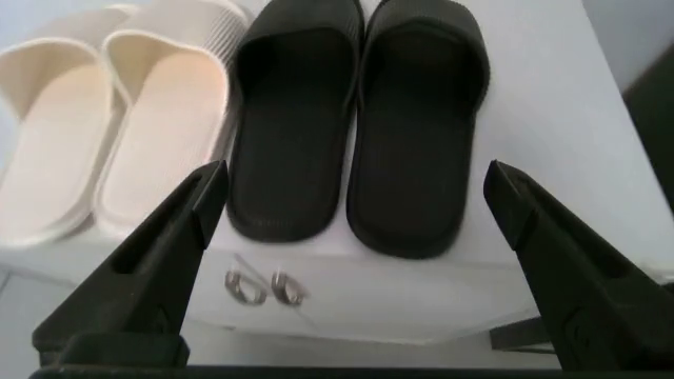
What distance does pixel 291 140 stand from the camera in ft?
0.981

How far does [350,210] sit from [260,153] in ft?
0.304

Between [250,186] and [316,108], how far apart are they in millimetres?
90

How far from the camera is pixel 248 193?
28.4 centimetres

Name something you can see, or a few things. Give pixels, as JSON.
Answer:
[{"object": "black slippers", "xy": [409, 158]}]

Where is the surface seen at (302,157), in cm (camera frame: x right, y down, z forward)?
(-2.9, -2.7, 29.3)

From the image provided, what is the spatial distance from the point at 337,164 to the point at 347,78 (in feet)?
0.262

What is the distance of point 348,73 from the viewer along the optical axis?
303 mm

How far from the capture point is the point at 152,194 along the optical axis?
29.5 cm

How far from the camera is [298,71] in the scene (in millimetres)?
310

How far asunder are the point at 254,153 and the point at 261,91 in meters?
0.059

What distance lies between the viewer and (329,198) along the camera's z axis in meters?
0.280

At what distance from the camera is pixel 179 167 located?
302 mm

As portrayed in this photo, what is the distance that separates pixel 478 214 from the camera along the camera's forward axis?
276mm

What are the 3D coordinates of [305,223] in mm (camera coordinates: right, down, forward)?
(-24, 27, 270)
